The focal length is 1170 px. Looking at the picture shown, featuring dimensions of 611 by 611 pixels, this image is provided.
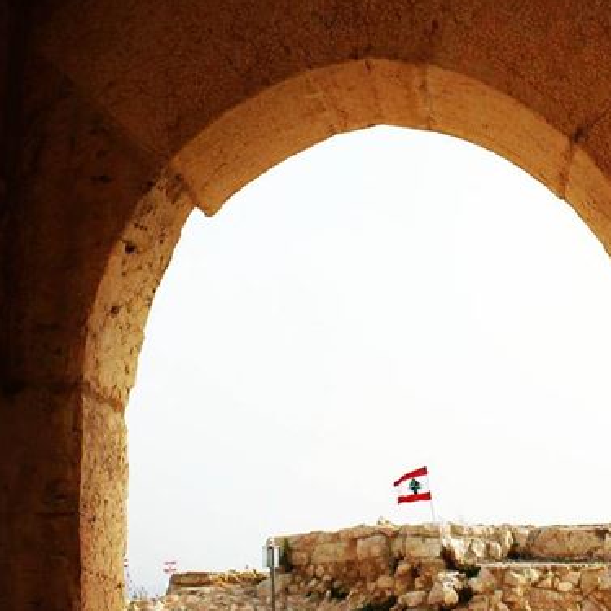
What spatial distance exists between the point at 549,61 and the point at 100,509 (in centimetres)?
189

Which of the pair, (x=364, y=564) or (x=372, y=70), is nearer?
(x=372, y=70)

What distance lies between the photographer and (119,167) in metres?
3.55

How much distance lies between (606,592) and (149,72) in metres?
9.17

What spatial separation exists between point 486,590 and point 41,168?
9683 millimetres

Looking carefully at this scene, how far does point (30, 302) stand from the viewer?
3489mm

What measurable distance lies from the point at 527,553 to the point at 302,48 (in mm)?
10711

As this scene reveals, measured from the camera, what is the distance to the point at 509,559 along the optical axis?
13.3 m

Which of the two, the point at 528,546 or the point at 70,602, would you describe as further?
the point at 528,546

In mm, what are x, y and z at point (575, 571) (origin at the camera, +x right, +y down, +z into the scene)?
(2736, 2686, 11807)

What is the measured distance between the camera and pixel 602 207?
3.65m

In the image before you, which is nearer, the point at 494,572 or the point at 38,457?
the point at 38,457

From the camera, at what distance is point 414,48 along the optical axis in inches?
139

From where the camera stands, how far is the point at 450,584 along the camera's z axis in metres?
12.5

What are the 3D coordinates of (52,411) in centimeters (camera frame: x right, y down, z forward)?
(-72, 30, 343)

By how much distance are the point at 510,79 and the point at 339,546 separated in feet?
37.9

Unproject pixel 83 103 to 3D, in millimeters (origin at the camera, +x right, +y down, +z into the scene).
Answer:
(-670, -614, 3585)

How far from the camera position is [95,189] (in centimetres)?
354

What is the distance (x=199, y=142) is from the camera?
360cm

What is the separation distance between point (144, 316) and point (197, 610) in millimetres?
11919

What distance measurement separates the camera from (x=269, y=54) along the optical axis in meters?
3.54
